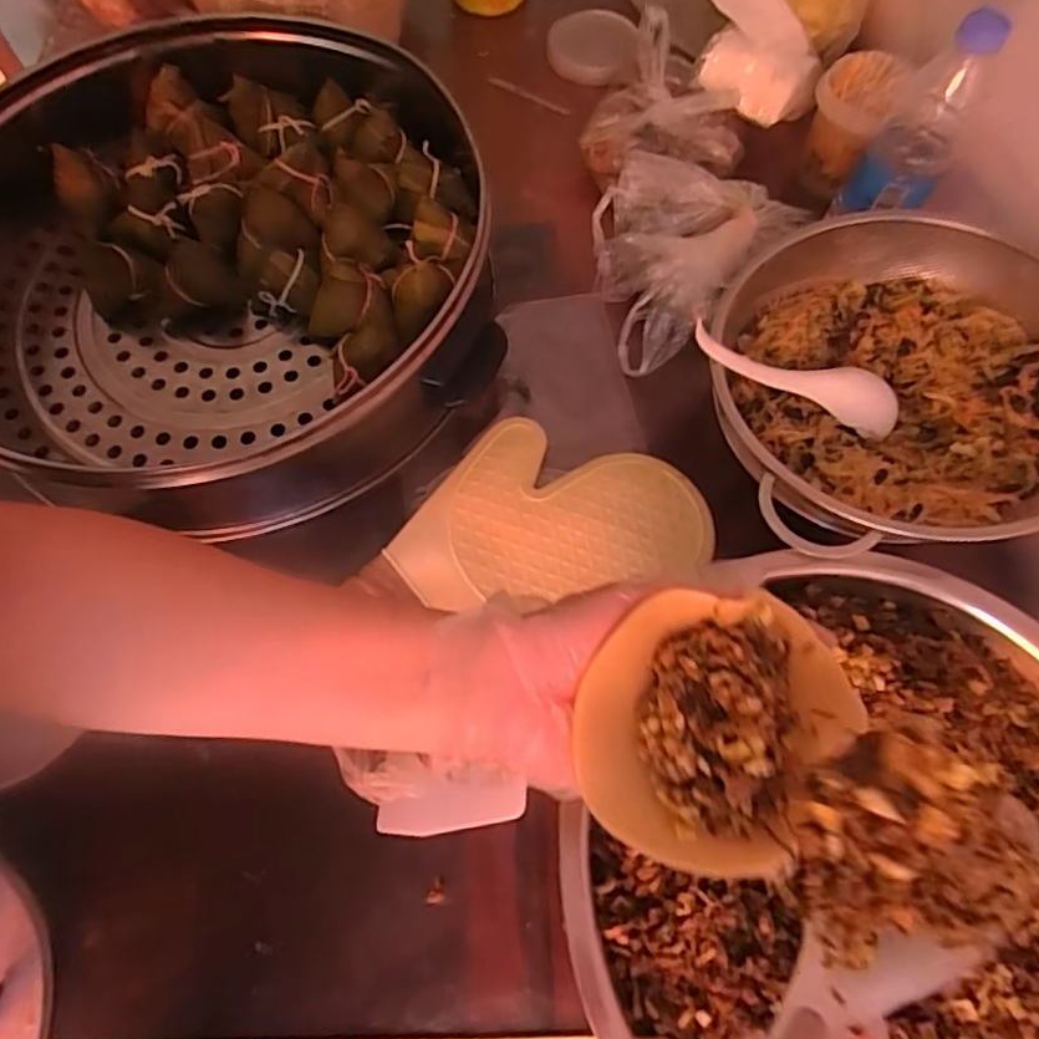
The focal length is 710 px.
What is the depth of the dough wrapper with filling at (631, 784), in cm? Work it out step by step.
Edge pixels: (571, 725), (866, 725)
Actual span across the view ≈ 12.8 cm
Span in the image = 866 − 571 = 295 px
Distance from the camera = focal length × actual span ÷ span in the image = 710 × 12.8 ÷ 295 = 30.8 cm
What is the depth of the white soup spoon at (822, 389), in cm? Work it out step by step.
Edge pixels: (699, 322), (898, 421)
Actual span across the view ≈ 15.5 cm
Span in the image = √((898 − 699)² + (421 − 322)²) = 222 px
Distance from the camera = focal length × actual span ÷ span in the image = 710 × 15.5 ÷ 222 = 49.6 cm
